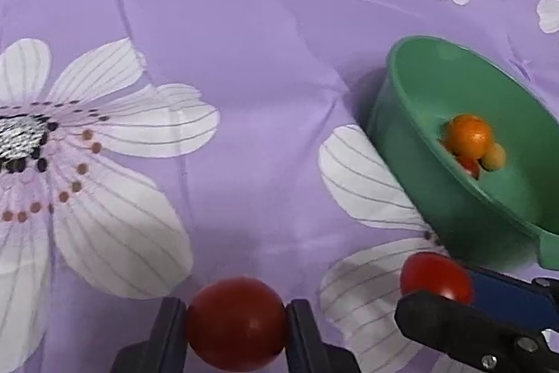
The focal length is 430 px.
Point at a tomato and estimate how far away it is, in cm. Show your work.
Location: (237, 320)
Opposite edges: (236, 277), (236, 371)
Size in the image = 371 − 277 = 94 px
True size ≈ 2.6 cm
Depth = focal length × true size / size in the image = 430 × 2.6 / 94 = 11.9 cm
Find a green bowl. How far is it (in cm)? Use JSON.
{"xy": [502, 209], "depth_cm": 20.8}
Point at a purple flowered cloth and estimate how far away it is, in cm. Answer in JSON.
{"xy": [50, 57], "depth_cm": 28.9}
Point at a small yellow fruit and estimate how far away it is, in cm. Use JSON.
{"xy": [494, 158], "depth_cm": 34.6}
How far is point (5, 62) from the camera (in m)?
0.28
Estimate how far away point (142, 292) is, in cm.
21.4
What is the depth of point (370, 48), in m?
0.42
